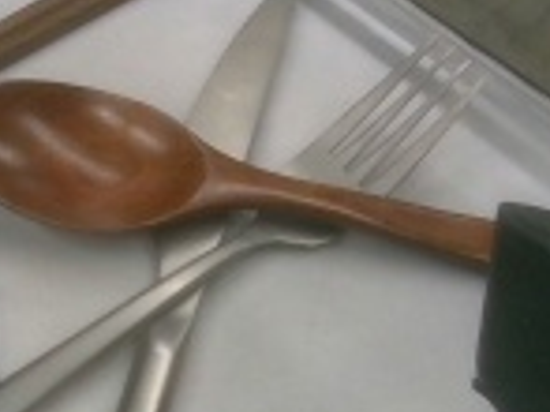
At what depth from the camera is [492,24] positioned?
0.235m

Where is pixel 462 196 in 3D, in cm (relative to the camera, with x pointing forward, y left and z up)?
(21.9, -4.7, 0.2)

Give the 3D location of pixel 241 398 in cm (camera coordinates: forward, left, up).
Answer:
(18.4, 0.8, -4.3)

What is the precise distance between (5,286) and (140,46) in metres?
0.086

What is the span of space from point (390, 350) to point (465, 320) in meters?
0.020

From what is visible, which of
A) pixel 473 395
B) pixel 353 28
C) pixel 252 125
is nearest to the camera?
pixel 473 395

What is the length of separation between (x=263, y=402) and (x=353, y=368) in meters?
0.022

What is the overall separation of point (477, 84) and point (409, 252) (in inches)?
2.38

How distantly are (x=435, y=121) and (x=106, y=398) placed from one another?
0.382 feet

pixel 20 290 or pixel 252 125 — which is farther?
pixel 252 125

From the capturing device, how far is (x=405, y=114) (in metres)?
0.232

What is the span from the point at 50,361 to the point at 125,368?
0.056ft

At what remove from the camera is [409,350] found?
0.195m

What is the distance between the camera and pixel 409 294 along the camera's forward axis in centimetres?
20.3

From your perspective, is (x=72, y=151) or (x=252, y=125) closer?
(x=72, y=151)

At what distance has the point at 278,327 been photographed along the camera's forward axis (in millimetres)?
194

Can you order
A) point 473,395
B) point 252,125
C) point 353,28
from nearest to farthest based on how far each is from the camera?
point 473,395, point 252,125, point 353,28

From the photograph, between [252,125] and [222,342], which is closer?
[222,342]

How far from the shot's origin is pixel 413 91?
0.236 metres

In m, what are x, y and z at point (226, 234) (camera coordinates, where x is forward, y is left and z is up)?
(0.204, 0.013, -0.007)

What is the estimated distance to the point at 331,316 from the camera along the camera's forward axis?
7.77 inches

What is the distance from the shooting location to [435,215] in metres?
0.206

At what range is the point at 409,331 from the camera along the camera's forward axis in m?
0.197
